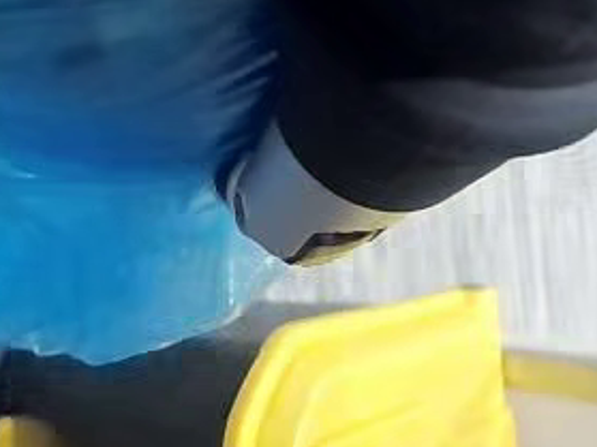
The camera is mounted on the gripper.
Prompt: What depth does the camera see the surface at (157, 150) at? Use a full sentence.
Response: The camera's distance to the surface at (157, 150) comes out to 10 centimetres.

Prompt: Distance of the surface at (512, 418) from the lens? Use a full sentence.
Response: Measured from the camera, the surface at (512, 418) is 60 centimetres away.

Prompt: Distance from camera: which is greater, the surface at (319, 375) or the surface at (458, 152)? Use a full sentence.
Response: Depth comparison of the surface at (319, 375) and the surface at (458, 152): the farther is the surface at (319, 375).

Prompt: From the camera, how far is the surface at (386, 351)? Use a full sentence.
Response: The surface at (386, 351) sits 42 centimetres from the camera.

